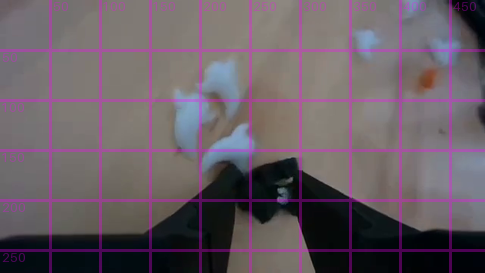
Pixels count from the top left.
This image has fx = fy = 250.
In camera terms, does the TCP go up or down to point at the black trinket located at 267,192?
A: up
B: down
B
